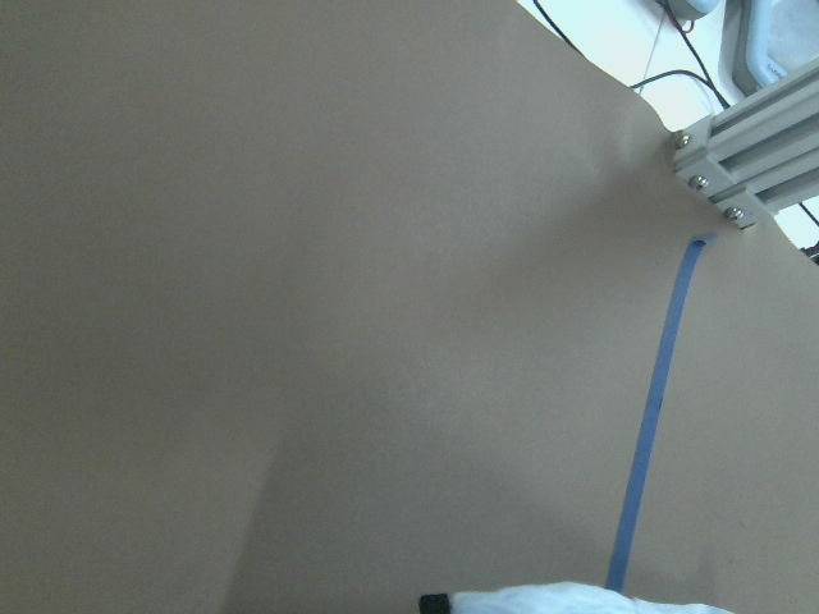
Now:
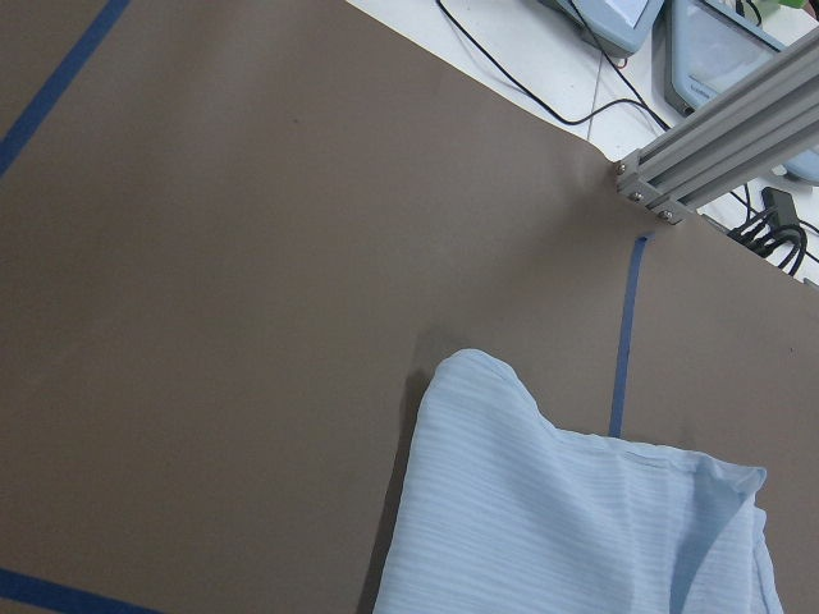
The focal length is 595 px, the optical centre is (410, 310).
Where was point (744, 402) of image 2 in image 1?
[805, 485]
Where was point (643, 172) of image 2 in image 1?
[714, 147]
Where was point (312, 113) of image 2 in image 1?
out of view
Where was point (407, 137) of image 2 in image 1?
[382, 43]
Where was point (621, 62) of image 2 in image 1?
[686, 24]
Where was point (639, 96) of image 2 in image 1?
[704, 69]
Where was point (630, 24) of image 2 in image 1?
out of view
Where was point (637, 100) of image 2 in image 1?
[701, 74]
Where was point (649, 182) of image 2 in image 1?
[721, 162]
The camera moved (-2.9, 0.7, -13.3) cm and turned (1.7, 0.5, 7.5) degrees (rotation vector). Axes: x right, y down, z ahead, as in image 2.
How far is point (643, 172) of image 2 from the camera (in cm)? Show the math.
In image 1: (714, 147)
Lens distortion: small
Corrected for the turn = (714, 147) rotated by (-1.7, -0.5, -7.5) degrees = (683, 129)
Disparity in y = 129 - 172 = -43 px
Pixels from centre = 129 - 310 = -181 px
Depth = (focal length × move down - pixels from centre × move ahead) / disparity = (595 × 0.7 - (-181) × (-13.3)) / (-43) = (416.5 - 2407.3) / (-43) = -1990.8 / (-43) = 46.3 cm
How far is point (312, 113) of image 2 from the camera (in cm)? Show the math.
In image 1: out of view, so can't triangulate
Depth ≈ 38.4 cm
